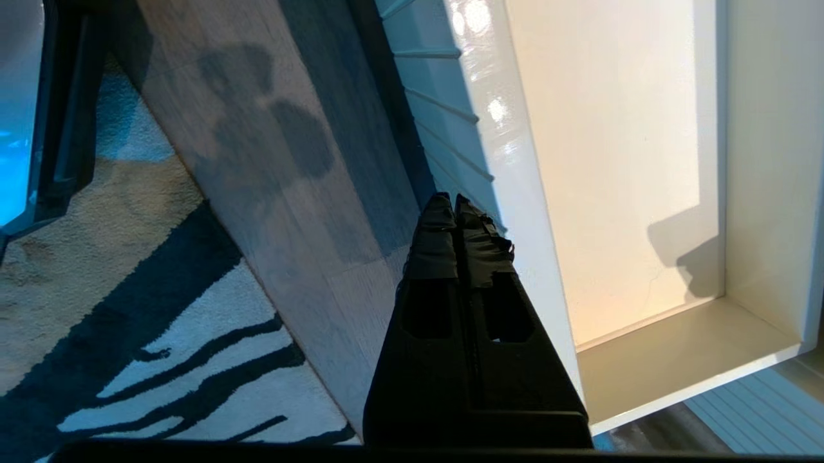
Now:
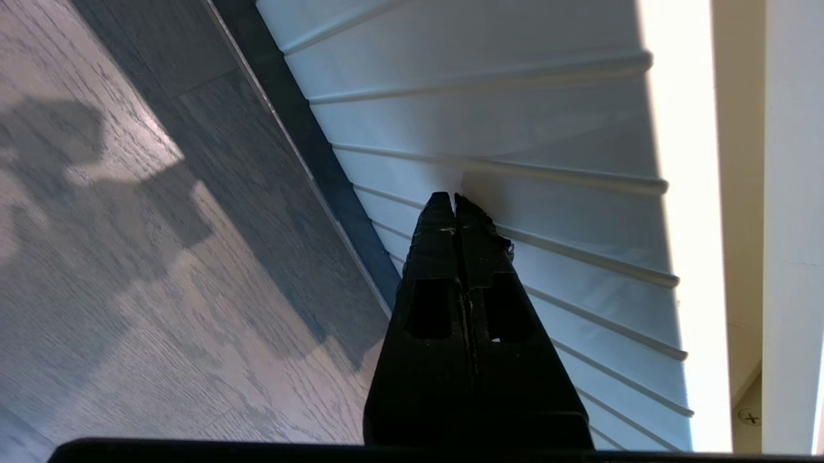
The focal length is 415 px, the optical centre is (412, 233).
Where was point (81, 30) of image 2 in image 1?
out of view
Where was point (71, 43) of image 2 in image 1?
out of view
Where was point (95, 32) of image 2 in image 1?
out of view
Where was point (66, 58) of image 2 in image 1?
out of view
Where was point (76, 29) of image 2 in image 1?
out of view
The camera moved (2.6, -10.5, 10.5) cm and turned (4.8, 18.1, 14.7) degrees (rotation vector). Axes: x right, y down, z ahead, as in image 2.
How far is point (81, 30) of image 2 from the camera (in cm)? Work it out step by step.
Match in image 1: out of view, so can't triangulate
Depth ≈ 34.5 cm
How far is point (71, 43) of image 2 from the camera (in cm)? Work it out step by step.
Match in image 1: out of view, so can't triangulate
Depth ≈ 34.3 cm
